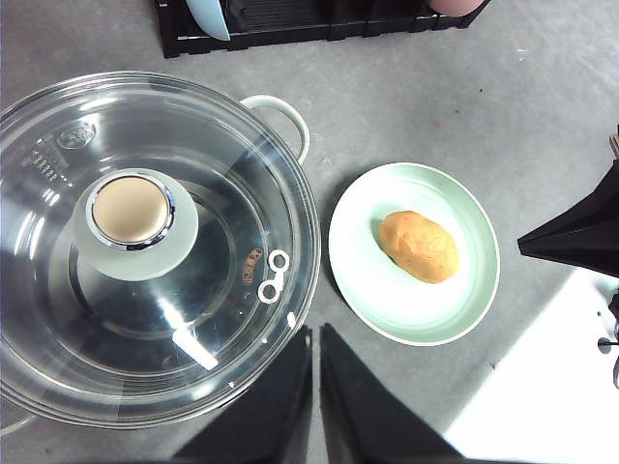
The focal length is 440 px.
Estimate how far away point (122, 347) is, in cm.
34.3
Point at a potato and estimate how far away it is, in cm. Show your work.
Position in the image: (413, 241)
Opposite edges: (382, 221), (456, 270)
Size in pixels = sqrt((456 - 382)^2 + (270 - 221)^2) = 89 px
True size ≈ 9.3 cm
Depth = focal length * true size / size in pixels = 440 * 9.3 / 89 = 46.0 cm
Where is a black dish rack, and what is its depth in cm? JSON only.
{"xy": [256, 21], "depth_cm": 51.0}
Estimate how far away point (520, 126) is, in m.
0.60
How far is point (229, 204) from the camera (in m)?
0.42
